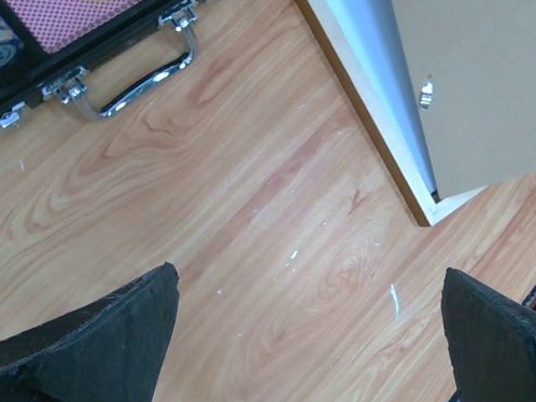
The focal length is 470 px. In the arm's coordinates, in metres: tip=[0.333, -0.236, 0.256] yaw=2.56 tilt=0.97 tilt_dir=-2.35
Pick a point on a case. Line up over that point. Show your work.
Case: pixel (96, 31)
Where the gripper would land: (225, 258)
Error right in the image ≈ -0.098 m
Error up in the image ≈ 0.156 m
Image right, in the arm's axes = (cos(yaw), sin(yaw)) = (cos(2.56), sin(2.56)) = (-0.836, 0.549)
Image up, in the arm's axes = (-sin(yaw), cos(yaw)) = (-0.549, -0.836)
Move = error right × image right + error up × image up = -0.098 × (-0.836, 0.549) + 0.156 × (-0.549, -0.836) = (-0.004, -0.184) m
Goal = tip + move = (0.333, -0.236) + (-0.004, -0.184) = (0.329, -0.420) m
Distance to move = √((-0.004)² + (-0.184)²) = 0.184 m
Already lined up (within 0.02 m)? 0.184 ≥ 0.02, so no
